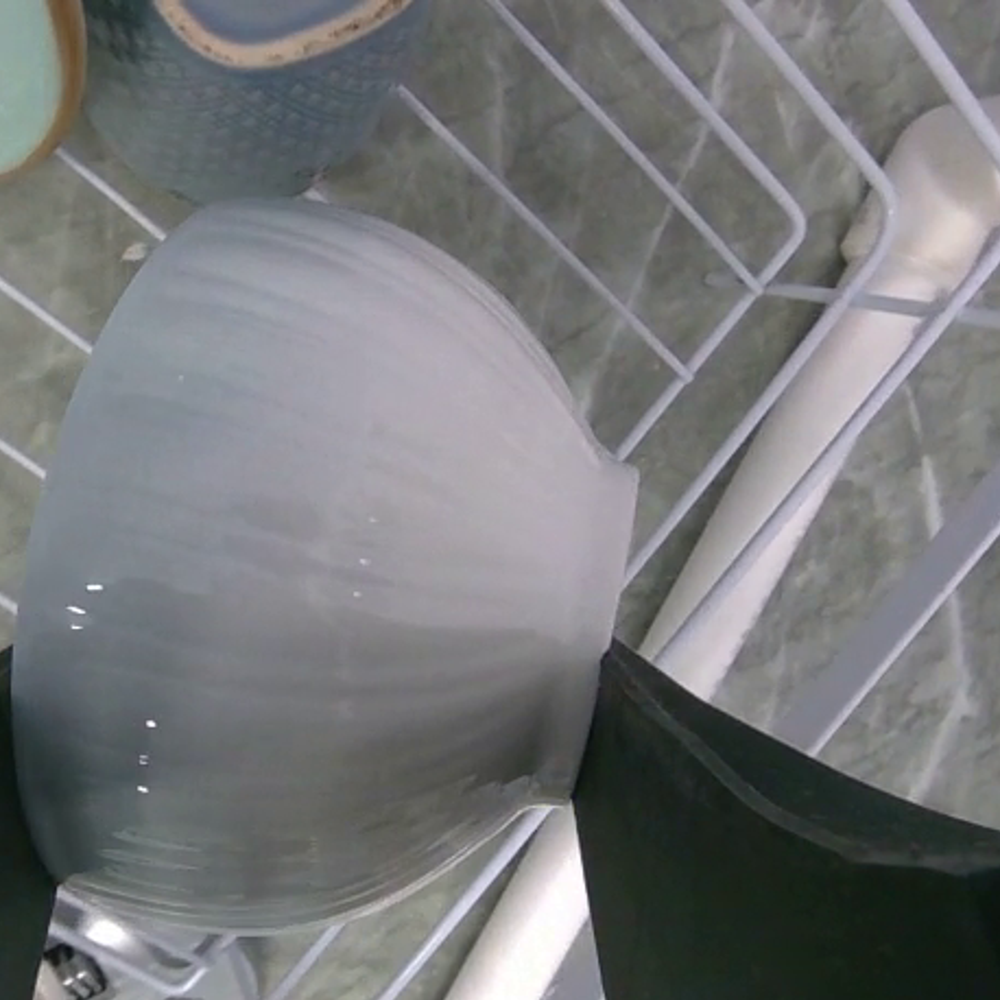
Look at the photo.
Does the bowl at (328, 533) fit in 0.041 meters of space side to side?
Nope.
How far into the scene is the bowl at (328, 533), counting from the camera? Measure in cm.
10.5
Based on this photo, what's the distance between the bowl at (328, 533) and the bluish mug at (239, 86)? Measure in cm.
6.8
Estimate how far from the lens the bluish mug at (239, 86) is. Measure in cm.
13.1
